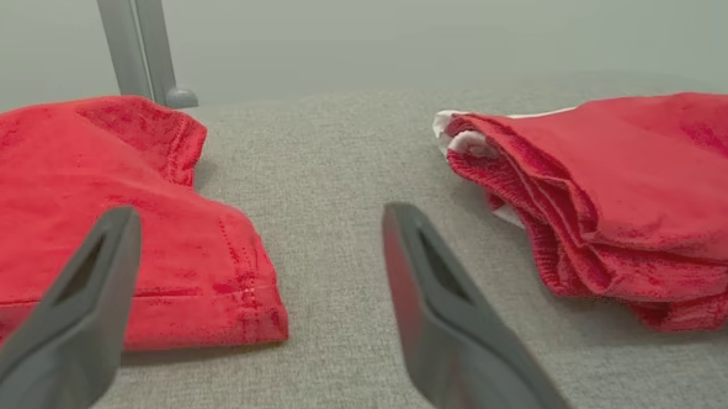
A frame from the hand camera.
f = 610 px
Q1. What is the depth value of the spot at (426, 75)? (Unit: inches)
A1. around 27.4 inches

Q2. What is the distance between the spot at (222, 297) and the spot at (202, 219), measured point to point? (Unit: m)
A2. around 0.033 metres

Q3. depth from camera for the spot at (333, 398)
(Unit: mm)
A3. around 214 millimetres

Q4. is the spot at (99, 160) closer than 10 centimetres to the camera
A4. no

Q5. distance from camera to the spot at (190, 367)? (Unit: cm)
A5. around 21.8 centimetres

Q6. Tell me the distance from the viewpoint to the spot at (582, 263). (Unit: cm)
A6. around 23.2 centimetres

